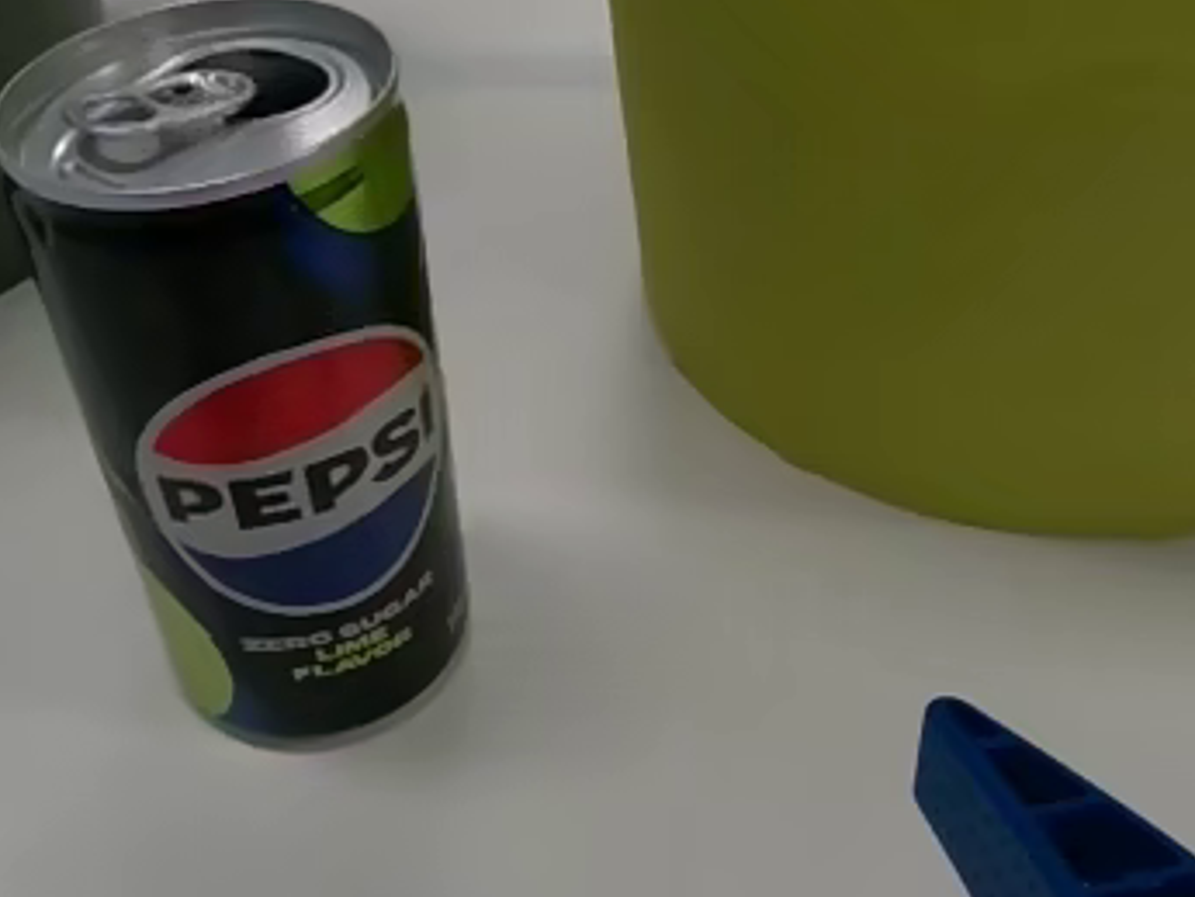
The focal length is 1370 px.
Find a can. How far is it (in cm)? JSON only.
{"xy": [230, 258], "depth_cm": 15.9}
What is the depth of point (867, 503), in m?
0.242
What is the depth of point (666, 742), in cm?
20.8
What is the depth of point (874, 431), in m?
0.232
